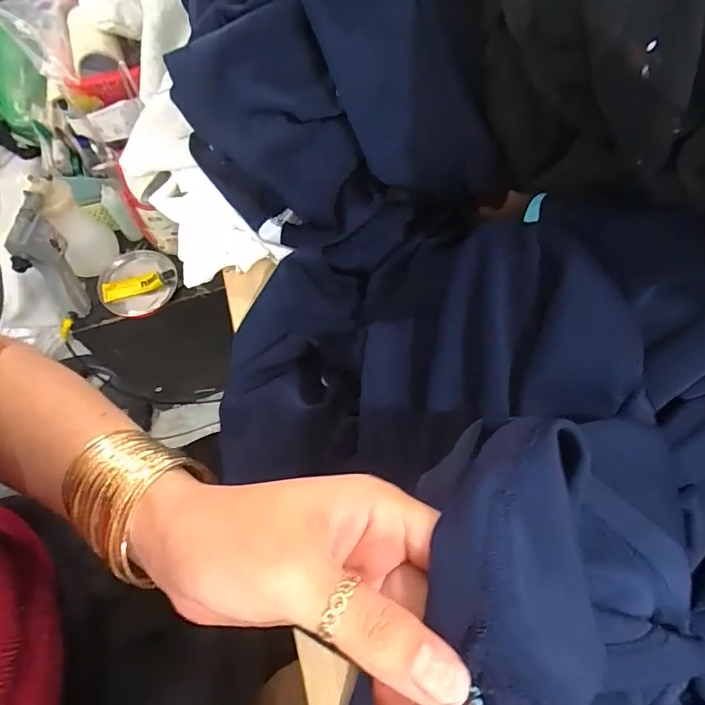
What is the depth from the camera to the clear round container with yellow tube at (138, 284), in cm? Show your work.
Opposite edges: (97, 284), (178, 284)
Actual size across the view ≈ 15.7 cm
Apparent size = 178 − 97 = 81 px
Focal length ≈ 470 px
Distance = focal length × actual size / apparent size = 470 × 15.7 / 81 = 91.1 cm
